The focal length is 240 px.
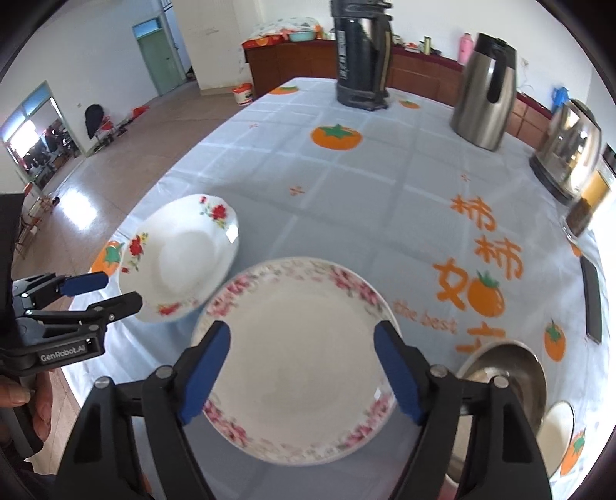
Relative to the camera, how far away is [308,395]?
0.181 m

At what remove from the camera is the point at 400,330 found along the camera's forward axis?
7.96 inches

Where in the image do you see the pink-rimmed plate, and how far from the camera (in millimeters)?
[300, 358], 198 millimeters

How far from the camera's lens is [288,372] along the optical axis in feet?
0.633

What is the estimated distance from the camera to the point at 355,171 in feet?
1.039

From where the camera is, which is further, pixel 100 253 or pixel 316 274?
pixel 100 253

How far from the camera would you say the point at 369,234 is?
0.260 m

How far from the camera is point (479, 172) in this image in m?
0.303

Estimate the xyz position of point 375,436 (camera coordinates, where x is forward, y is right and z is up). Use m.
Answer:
(0.157, 0.065, -0.151)

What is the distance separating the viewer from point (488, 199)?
27.1 centimetres

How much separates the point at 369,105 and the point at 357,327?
46.6cm

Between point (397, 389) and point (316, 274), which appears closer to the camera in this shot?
point (397, 389)

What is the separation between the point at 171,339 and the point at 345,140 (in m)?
0.394

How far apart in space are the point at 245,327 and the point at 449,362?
7.93 inches

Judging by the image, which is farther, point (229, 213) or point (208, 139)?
point (208, 139)

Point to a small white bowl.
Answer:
(558, 427)

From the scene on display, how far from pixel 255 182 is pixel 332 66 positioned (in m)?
2.196

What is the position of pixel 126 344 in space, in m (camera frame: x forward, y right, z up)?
(0.222, -0.219, -0.101)

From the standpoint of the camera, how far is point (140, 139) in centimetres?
253.3

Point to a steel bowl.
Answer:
[530,378]
